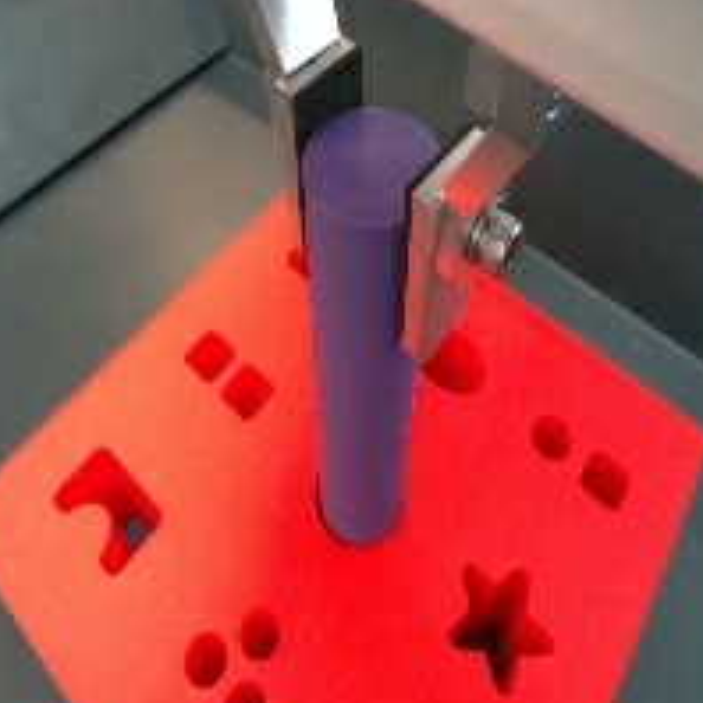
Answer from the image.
Estimate how far from the lens pixel (147, 310) is. -> 32.8 centimetres
Estimate how far from the lens pixel (186, 363) is. -> 25.5 centimetres
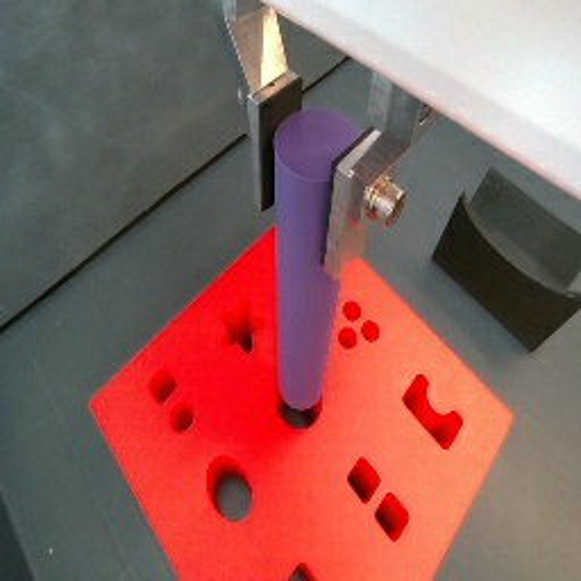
Estimate how far from the lens pixel (89, 391) is. -> 31.5 centimetres
Estimate how far from the lens pixel (532, 239) is. -> 38.4 centimetres
